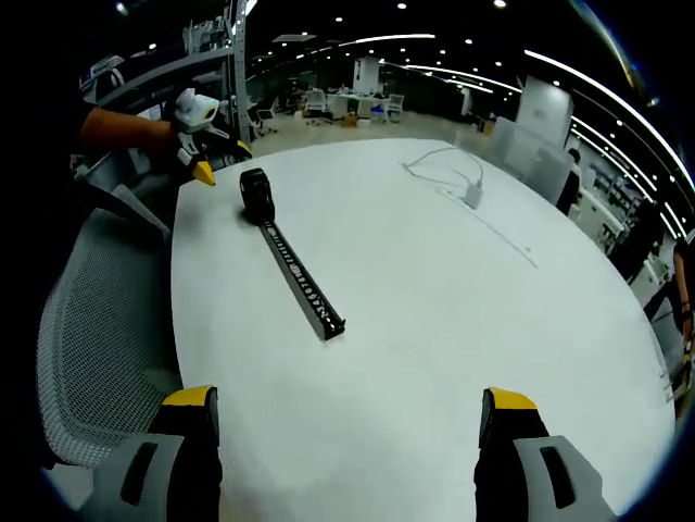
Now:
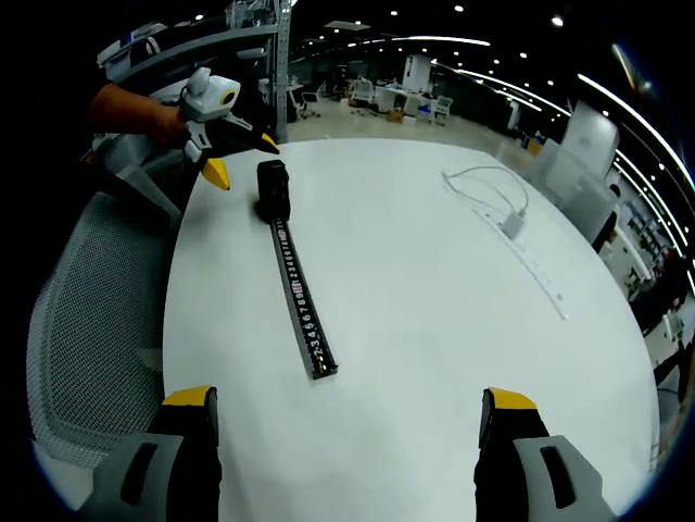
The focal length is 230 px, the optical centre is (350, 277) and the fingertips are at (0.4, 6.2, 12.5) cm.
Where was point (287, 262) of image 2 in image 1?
[281, 251]
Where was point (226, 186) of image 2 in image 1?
[212, 183]
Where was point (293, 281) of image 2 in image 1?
[290, 264]
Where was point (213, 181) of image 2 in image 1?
[202, 179]
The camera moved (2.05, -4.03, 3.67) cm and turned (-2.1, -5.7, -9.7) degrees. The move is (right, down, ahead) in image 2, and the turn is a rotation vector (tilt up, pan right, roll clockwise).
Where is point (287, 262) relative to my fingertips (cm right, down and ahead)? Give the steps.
Same point in image 1: (281, 251)
Lens distortion: small
Without the rotation = (281, 251) rotated by (2.1, 5.7, 9.7) degrees = (311, 234)
Shift in y = 234 − 262 = -28 px
Pixels from centre = 234 − 277 = -43 px
Depth = (focal length × move down − pixels from centre × move ahead) ÷ shift = (230 × (-4.03) − (-43) × 3.67) ÷ (-28) = (-926.9 − (-157.81)) ÷ (-28) = -769.09 ÷ (-28) = 27.5 cm
Right of the camera ≈ -7.8 cm
Down from the camera ≈ -1.8 cm
Offset = (right, down, depth) − fingertips = (-7.8, -1.8, 27.5) − (0.4, 6.2, 12.5) = (-8.2, -8.0, 15.0) cm
Is that point where the fingertips would close? no
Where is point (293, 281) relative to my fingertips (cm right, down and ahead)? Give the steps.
Same point in image 1: (290, 264)
Lens distortion: small
Without the rotation = (290, 264) rotated by (2.1, 5.7, 9.7) degrees = (317, 248)
Shift in y = 248 − 281 = -33 px
Pixels from centre = 248 − 277 = -29 px
Depth = (focal length × move down − pixels from centre × move ahead) ÷ shift = (230 × (-4.03) − (-29) × 3.67) ÷ (-33) = (-926.9 − (-106.43)) ÷ (-33) = -820.47 ÷ (-33) = 24.9 cm
Right of the camera = (x − centre x) × depth ÷ focal length = (293 − 350) × 24.9 ÷ 230 = -6.2 cm
Down from the camera = (y − centre y) × depth ÷ focal length = (281 − 277) × 24.9 ÷ 230 = 0.4 cm
Offset = (right, down, depth) − fingertips = (-6.2, 0.4, 24.9) − (0.4, 6.2, 12.5) = (-6.6, -5.8, 12.4) cm
Is that point where the fingertips would close? no
